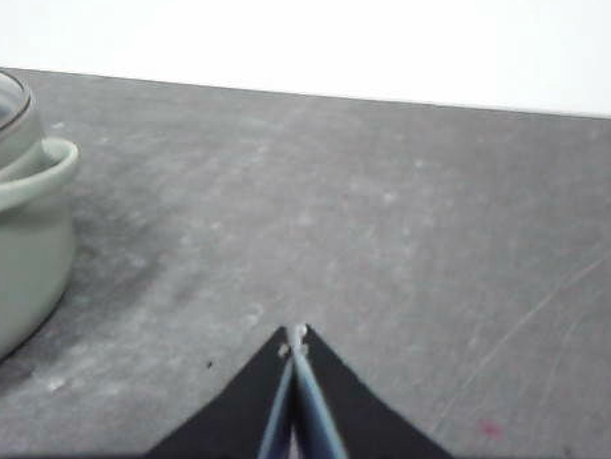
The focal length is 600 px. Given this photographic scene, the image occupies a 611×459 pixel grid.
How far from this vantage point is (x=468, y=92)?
75.7 cm

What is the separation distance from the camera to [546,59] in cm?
71.2

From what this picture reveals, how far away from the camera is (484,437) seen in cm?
30.9

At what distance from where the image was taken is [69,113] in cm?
74.2

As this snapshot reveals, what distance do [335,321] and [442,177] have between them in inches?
9.64

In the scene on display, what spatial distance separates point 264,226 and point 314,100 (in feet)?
1.095

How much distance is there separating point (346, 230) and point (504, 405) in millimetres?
203

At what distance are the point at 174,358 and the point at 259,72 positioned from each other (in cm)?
55.0

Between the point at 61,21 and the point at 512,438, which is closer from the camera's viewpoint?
the point at 512,438

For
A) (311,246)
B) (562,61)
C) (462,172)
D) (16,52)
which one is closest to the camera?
(311,246)

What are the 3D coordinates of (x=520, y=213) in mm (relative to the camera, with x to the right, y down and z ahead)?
(182, -14, 512)

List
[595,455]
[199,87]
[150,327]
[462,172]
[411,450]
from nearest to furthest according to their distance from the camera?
1. [411,450]
2. [595,455]
3. [150,327]
4. [462,172]
5. [199,87]

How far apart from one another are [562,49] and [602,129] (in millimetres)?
105

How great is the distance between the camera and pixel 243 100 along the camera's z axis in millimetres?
786

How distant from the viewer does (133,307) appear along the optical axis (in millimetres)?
403

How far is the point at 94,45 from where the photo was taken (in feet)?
2.878

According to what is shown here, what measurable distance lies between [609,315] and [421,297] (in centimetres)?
11.8

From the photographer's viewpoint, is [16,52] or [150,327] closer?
[150,327]

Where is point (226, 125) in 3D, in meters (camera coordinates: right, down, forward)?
(-0.094, -0.123, 0.706)

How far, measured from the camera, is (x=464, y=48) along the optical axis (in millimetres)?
733

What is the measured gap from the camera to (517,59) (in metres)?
0.721

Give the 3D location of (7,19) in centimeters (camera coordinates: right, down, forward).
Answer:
(-44.7, -31.5, 89.4)

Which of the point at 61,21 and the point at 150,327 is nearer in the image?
the point at 150,327
